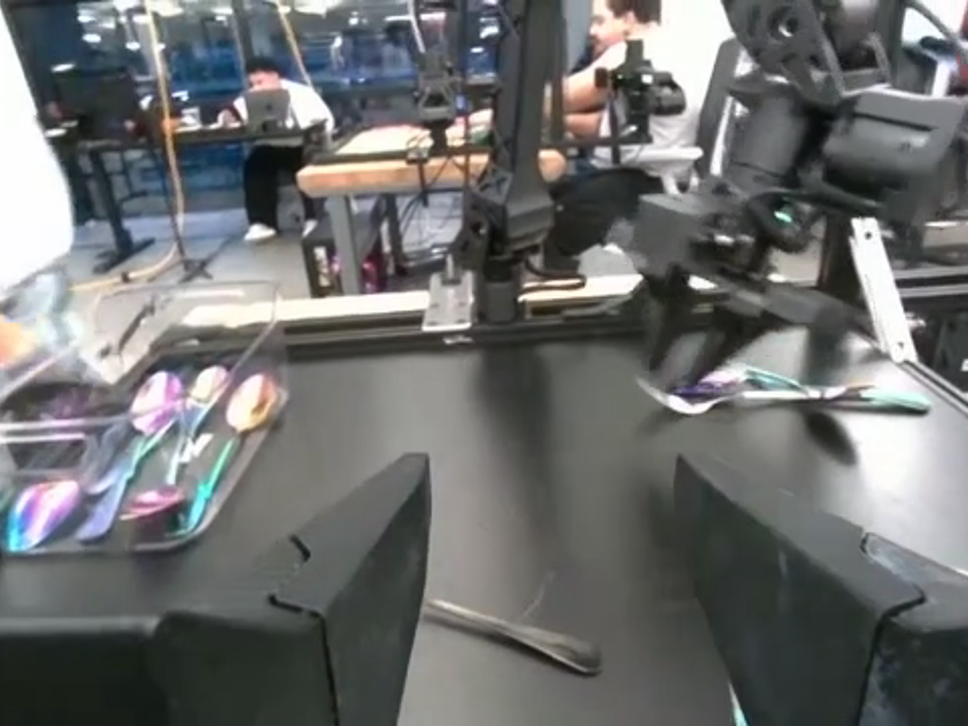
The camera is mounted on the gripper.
(1) Is the dark fork at (519,630) positioned less than 61 centimetres from the arm's fingertips? (yes/no)
Solution: Yes
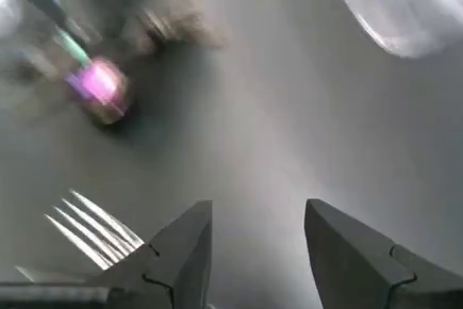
(2) Is the tines at (95,230) positioned less than 6.5 centimetres from the arm's fingertips? (yes/no)
Solution: No
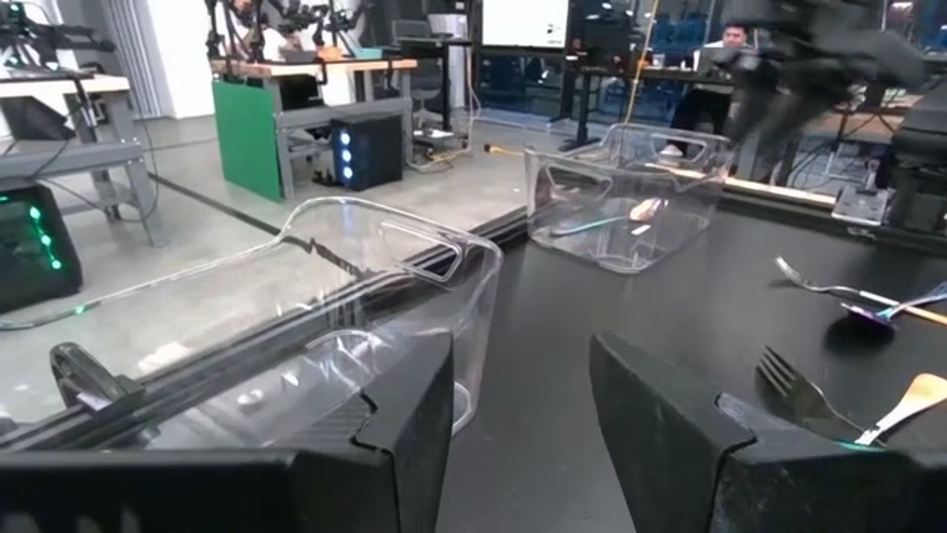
(3) Is the fork at (799,391) positioned less than 13 centimetres from the arm's fingertips? (yes/no)
Solution: No
